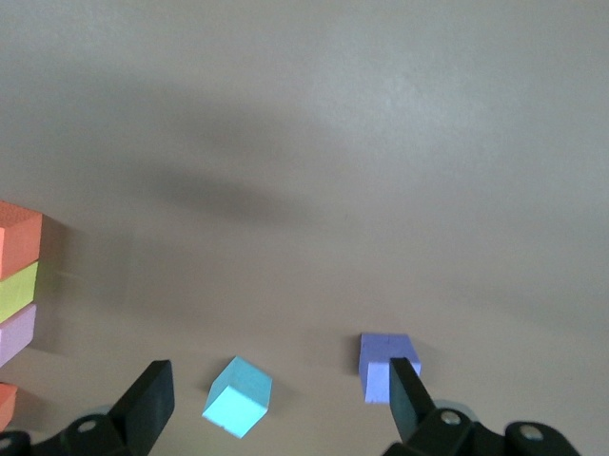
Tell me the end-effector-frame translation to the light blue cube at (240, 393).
Left: 68 mm, down: 174 mm, forward: 267 mm
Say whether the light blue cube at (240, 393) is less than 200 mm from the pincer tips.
Nope
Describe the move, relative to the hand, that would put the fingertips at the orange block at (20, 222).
Left: 306 mm, up: 39 mm, forward: 252 mm
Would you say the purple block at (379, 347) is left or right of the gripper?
Right
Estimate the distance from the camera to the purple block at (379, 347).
460 mm
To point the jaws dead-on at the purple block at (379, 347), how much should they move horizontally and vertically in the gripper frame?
Right: 104 mm, down: 121 mm
